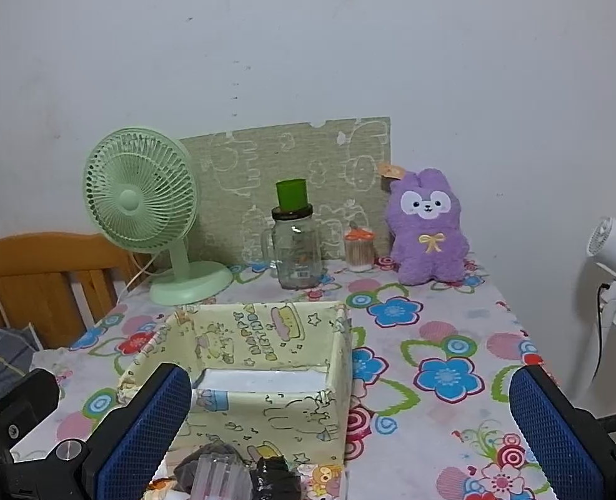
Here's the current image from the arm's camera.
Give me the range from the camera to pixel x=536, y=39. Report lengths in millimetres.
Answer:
600 mm
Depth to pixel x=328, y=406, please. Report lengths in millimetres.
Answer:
274 mm
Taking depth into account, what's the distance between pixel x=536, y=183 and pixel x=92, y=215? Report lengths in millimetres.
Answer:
878 mm
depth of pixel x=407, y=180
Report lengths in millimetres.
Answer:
706 mm
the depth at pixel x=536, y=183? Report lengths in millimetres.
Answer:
702 mm
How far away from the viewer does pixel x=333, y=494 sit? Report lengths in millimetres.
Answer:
259 mm
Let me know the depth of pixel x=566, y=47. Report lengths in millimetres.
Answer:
592 mm
